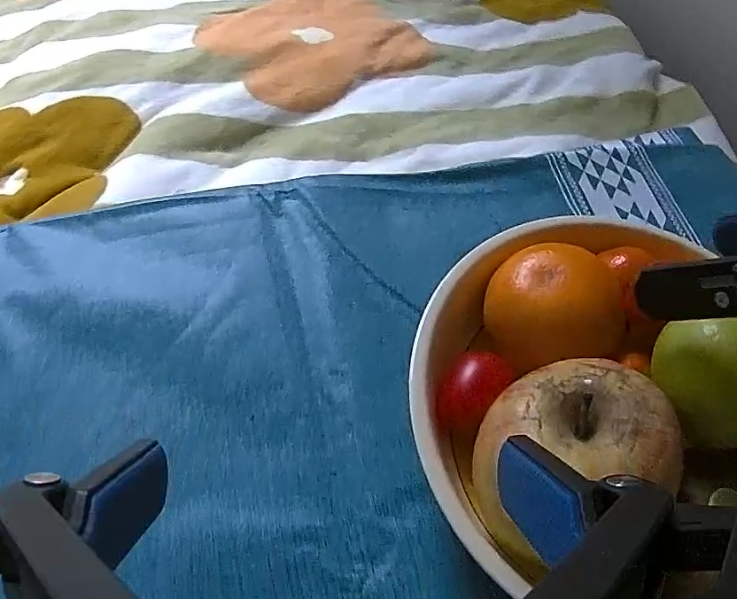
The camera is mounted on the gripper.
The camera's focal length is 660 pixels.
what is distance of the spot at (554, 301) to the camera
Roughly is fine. approx. 25 cm
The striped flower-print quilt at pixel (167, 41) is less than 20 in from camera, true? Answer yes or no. no
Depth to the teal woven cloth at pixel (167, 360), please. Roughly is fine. approx. 27 cm
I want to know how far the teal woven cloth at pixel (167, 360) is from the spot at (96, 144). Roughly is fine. approx. 45 cm
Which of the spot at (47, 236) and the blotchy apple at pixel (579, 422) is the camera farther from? the spot at (47, 236)
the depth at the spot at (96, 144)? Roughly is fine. approx. 64 cm
